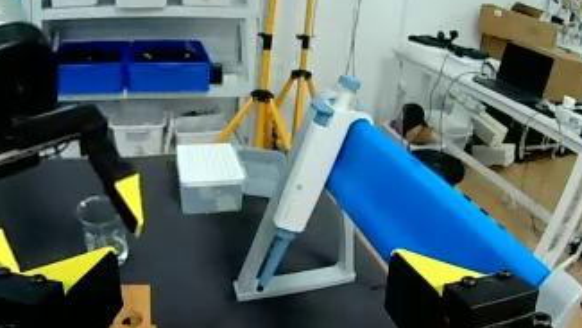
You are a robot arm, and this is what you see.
Please tell me the depth of the tip box at (210, 176) as seen from the camera. Use cm. No need to be exact.
60
For a two-finger grasp, how wide is the tip box at (210, 176) in cm? No need to be exact.
11
